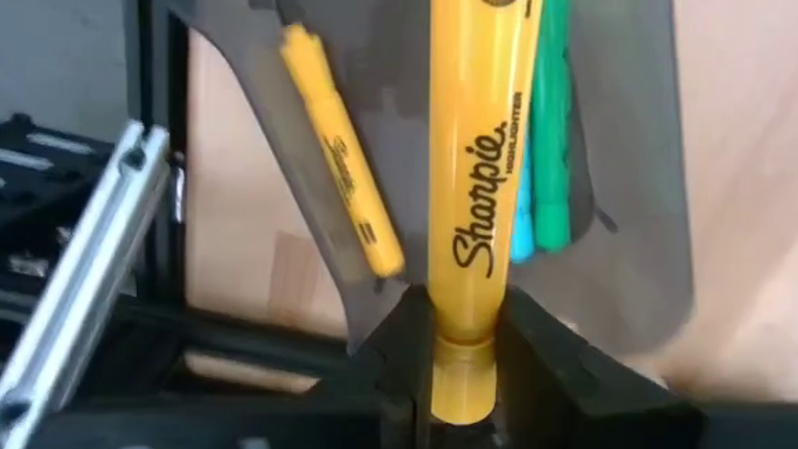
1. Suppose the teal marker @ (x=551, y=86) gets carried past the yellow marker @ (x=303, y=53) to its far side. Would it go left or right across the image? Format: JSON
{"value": "left"}
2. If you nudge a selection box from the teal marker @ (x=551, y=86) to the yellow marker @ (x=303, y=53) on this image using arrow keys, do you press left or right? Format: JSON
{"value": "left"}
